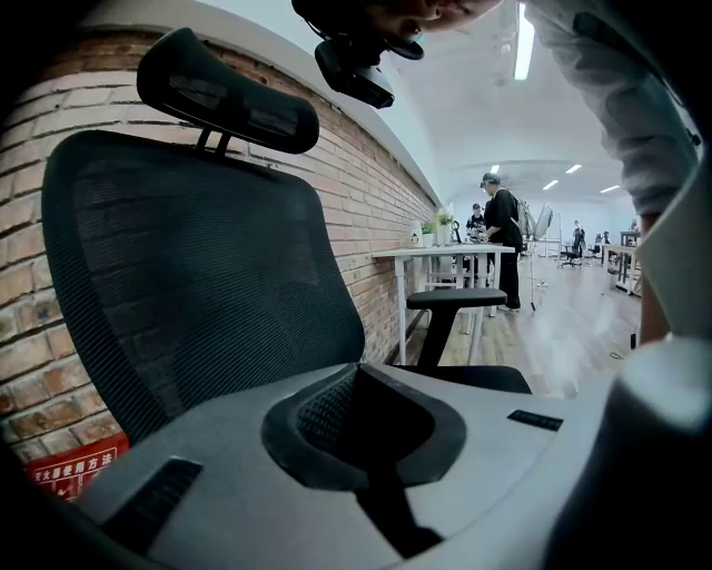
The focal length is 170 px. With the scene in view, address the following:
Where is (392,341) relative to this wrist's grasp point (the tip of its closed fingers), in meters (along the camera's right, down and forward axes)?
(0.239, 0.383, 1.050)

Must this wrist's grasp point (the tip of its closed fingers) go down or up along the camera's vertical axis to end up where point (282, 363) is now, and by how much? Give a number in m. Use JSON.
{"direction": "down", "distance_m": 0.085}

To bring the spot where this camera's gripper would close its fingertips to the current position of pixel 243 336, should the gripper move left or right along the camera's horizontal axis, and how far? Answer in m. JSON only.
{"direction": "left", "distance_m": 0.177}

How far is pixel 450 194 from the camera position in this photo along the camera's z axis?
3343 millimetres

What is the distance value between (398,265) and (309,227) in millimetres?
540

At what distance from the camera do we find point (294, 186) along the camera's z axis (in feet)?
1.282

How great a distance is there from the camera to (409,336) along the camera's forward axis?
144.9 cm

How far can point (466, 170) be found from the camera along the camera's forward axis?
9.523 feet

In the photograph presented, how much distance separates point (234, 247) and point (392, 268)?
3.333 ft

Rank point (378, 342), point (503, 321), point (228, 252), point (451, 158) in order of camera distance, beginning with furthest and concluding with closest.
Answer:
1. point (451, 158)
2. point (503, 321)
3. point (378, 342)
4. point (228, 252)

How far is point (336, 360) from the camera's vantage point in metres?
0.354

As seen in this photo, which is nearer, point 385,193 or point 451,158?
point 385,193

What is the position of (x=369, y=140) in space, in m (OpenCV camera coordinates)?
(0.076, -0.918, 0.896)

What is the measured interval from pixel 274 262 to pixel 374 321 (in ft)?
2.393

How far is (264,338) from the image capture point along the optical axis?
23.8 cm

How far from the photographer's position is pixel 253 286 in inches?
9.76

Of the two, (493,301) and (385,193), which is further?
(385,193)

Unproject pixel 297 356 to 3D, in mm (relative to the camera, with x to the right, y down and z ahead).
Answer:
(-110, 137, 277)

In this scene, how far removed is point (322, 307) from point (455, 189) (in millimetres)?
4280

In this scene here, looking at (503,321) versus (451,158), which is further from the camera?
(451,158)

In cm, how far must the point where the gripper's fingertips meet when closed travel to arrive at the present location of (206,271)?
24.2

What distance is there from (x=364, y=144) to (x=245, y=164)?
0.857 m

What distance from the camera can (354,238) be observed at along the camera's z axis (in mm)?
762

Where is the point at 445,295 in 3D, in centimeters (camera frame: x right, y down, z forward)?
(23.2, 3.8, 41.2)

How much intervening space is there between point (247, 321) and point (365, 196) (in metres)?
0.839

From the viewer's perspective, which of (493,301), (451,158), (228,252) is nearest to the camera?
(228,252)

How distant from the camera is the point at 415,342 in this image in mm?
1348
